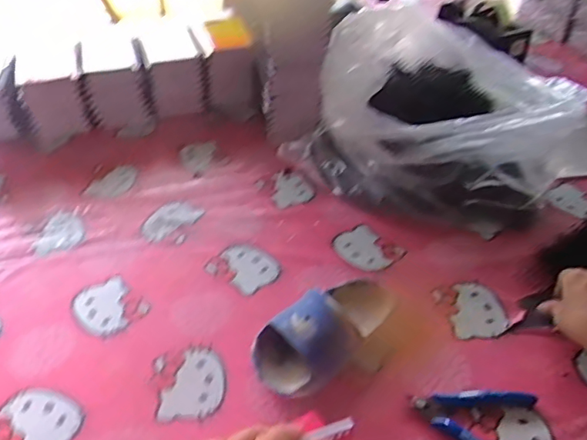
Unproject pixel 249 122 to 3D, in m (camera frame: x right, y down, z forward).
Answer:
(-0.077, -0.172, 0.952)

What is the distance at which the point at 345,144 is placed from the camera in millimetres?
757

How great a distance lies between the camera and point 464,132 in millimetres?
707

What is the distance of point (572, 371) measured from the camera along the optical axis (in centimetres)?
56.7

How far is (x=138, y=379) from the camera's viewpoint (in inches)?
21.36

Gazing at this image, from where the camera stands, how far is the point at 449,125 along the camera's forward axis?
706 mm

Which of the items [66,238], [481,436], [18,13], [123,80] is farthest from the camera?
[18,13]

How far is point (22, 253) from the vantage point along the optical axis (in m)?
0.67

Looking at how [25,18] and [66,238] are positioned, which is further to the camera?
[25,18]

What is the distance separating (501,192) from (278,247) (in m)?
0.30

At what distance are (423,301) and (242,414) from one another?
23.5cm

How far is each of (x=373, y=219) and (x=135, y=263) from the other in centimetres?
31.0

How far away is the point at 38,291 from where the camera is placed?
0.62m

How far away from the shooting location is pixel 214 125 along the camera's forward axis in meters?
0.98

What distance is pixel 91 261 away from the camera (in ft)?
2.15

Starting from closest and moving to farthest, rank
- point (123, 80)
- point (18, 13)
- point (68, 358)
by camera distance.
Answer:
point (68, 358) < point (123, 80) < point (18, 13)

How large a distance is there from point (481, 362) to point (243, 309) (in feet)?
0.84

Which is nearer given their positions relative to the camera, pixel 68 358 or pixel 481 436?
pixel 481 436

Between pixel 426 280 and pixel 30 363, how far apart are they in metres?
0.44

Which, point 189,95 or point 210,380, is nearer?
point 210,380

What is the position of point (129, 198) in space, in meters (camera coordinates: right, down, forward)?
(-0.234, -0.030, 0.766)

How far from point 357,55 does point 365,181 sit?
0.645ft

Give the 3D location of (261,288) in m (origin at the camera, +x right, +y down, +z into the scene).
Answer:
(-0.038, 0.080, 0.642)
